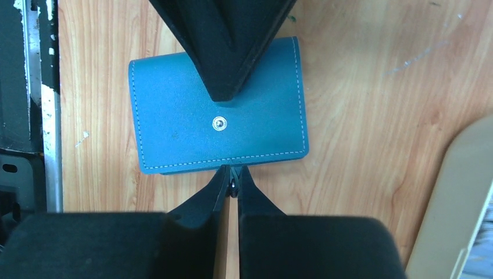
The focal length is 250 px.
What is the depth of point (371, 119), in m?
0.17
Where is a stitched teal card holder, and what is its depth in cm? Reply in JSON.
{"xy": [197, 133], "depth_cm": 14.8}
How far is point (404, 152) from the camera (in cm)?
17.3
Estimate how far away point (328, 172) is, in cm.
17.9
